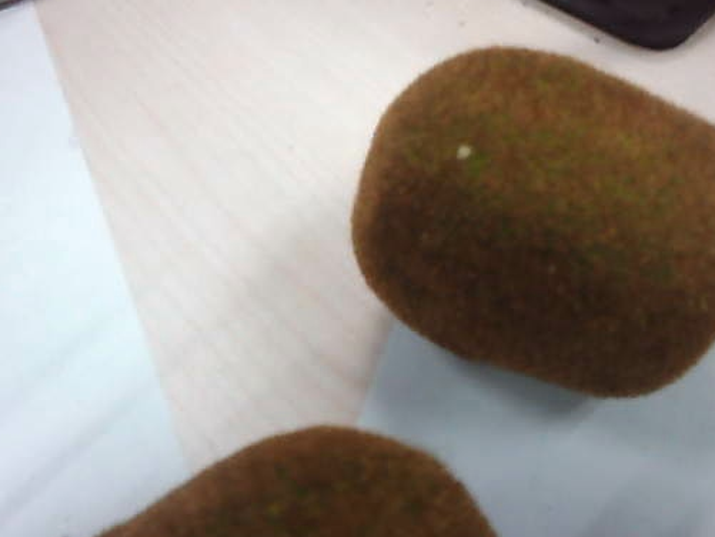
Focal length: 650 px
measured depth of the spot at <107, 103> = 20.3 cm
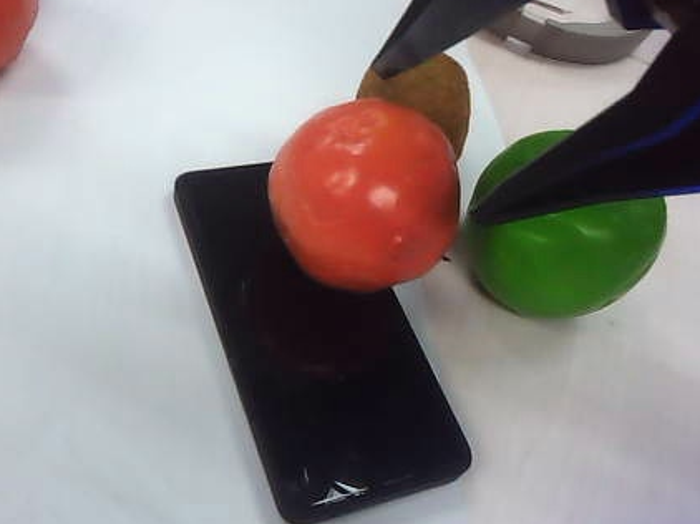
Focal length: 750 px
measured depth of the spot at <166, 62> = 39.9 cm
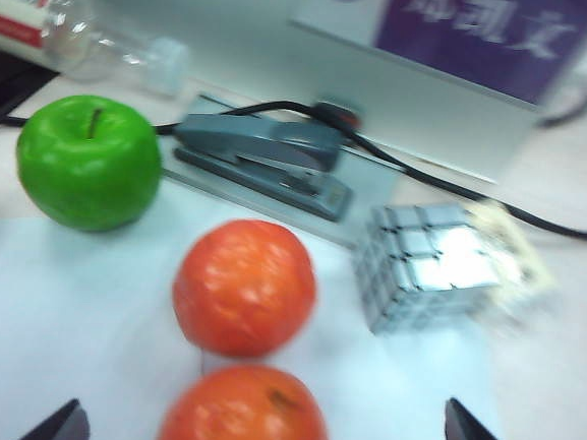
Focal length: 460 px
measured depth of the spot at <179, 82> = 36.4 cm
